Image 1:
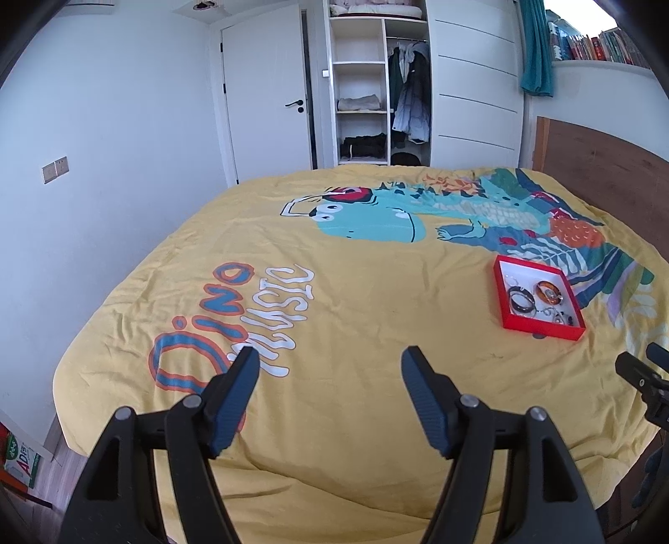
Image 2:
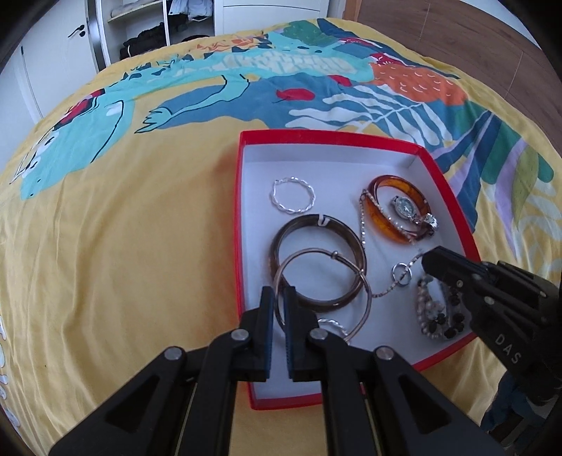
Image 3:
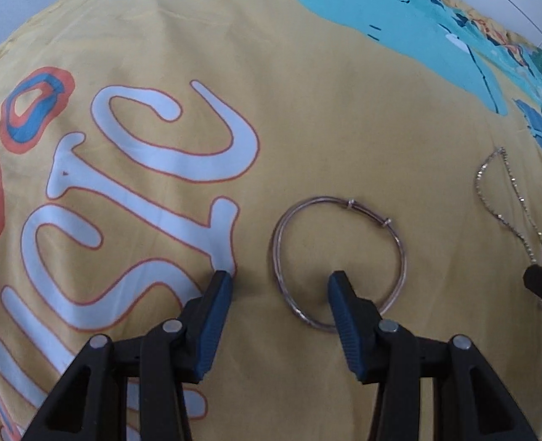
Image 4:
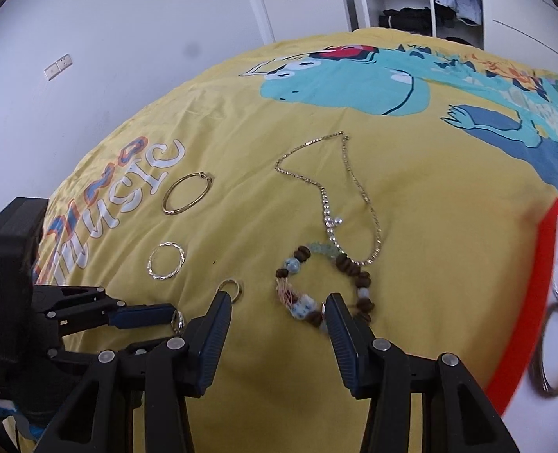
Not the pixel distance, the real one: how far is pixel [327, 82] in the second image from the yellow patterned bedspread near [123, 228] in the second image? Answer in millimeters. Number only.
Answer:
403
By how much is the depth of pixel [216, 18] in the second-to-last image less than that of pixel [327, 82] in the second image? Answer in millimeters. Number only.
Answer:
155
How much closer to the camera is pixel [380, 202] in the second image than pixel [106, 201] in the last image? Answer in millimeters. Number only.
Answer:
111
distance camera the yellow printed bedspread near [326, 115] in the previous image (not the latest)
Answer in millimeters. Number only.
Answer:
144
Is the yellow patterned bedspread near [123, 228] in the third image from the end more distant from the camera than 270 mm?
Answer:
No.
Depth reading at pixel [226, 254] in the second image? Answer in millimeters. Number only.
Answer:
156
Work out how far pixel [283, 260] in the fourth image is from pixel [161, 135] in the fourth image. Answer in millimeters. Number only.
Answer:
373
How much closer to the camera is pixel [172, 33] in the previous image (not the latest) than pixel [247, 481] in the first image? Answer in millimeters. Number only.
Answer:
66
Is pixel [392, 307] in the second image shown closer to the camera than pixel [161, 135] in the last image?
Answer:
Yes.
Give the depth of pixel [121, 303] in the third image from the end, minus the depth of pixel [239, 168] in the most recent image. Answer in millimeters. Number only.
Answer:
-132
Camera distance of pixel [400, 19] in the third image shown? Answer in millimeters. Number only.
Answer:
232
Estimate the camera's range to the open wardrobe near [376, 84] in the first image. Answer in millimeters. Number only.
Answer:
1604
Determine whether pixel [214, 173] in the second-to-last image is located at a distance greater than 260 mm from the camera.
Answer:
No.
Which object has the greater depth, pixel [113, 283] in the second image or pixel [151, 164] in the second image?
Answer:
pixel [151, 164] in the second image
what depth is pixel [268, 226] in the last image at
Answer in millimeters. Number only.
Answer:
199
